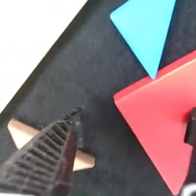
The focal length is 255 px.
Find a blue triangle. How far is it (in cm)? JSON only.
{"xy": [150, 18], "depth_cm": 10.6}
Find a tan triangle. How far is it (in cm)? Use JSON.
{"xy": [20, 131], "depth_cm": 12.8}
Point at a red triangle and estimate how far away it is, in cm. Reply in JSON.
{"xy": [184, 91], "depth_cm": 12.1}
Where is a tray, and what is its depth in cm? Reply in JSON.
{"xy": [12, 24], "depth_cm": 10.8}
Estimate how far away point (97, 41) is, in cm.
11.7
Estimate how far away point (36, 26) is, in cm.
10.8
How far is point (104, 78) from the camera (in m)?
0.124
